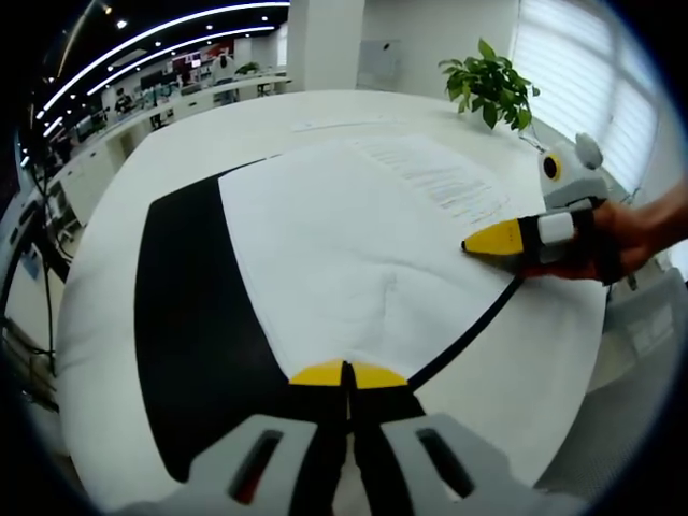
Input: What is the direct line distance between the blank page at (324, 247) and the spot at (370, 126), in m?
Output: 0.377 m.
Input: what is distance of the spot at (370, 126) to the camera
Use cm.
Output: 42.7 cm.
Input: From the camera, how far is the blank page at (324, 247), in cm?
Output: 17.8 cm.
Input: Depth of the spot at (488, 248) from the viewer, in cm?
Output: 15.8 cm.
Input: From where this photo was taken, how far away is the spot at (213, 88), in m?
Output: 1.684 m.
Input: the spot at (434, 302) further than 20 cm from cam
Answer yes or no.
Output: No.
